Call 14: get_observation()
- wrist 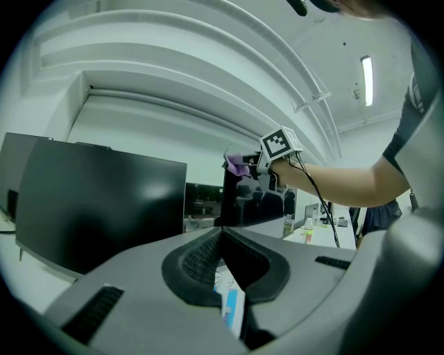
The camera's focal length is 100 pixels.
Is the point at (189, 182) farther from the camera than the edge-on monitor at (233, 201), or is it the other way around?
point at (189, 182)
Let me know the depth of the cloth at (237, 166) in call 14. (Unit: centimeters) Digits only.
33.3
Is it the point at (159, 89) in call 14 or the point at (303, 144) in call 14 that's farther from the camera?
point at (303, 144) in call 14
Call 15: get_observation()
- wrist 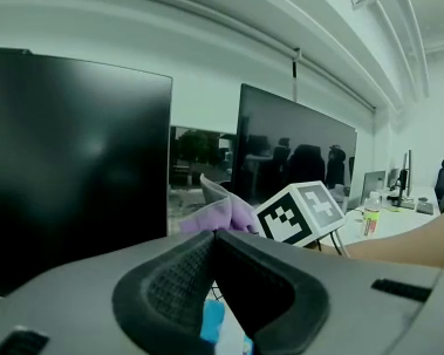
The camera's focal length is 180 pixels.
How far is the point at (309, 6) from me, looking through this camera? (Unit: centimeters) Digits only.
70.0
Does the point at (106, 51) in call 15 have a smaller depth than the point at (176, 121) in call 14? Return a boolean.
True
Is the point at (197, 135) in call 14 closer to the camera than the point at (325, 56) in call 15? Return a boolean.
True
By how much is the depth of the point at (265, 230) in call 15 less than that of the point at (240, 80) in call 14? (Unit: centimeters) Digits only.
48.8
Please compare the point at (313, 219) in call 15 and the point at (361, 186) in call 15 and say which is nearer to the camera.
point at (313, 219) in call 15
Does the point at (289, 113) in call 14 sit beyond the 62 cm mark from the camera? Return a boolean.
True
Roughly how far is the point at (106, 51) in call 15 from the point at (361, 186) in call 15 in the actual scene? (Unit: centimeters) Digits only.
251.4
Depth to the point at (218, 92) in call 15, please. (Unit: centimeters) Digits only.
75.2
